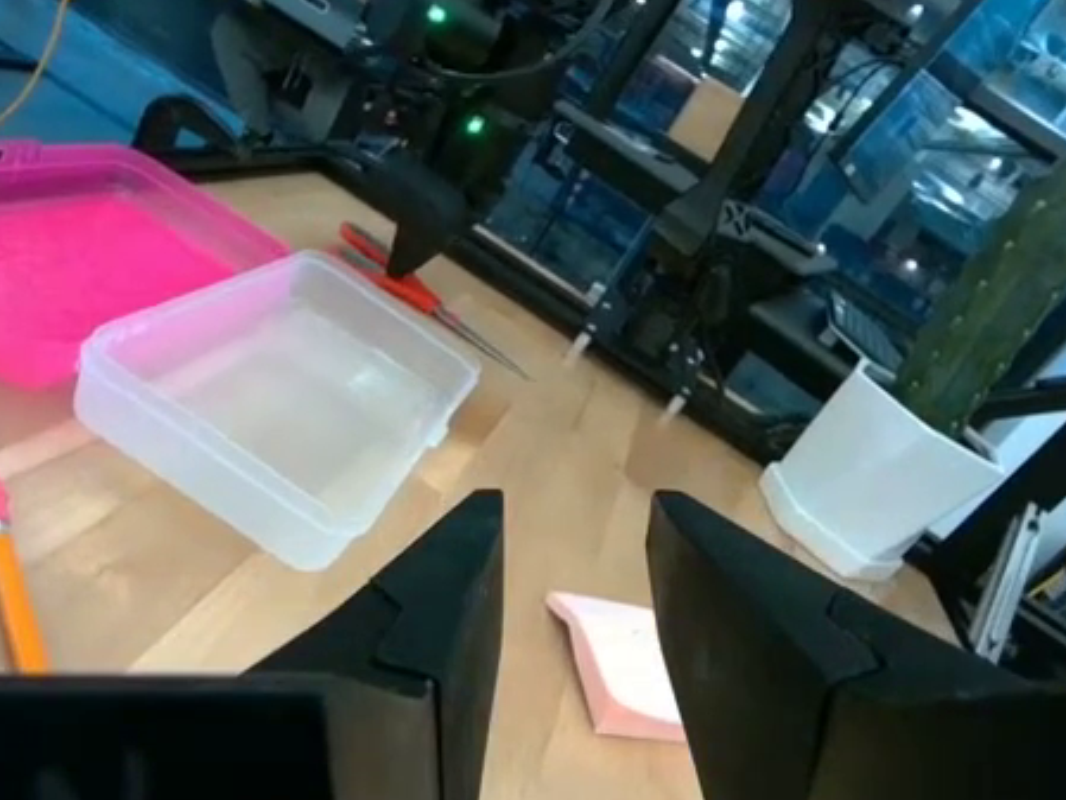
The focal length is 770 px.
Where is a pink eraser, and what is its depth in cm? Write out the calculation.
Location: (611, 627)
Endpoints: (596, 599), (648, 736)
Span in pixels = sqrt((648 - 596)^2 + (736 - 599)^2) = 147 px
Actual span ≈ 7.2 cm
Depth = focal length * actual span / span in pixels = 770 * 7.2 / 147 = 37.7 cm
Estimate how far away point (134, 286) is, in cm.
42.7
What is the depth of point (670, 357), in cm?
78.0
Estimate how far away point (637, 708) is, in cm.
33.9
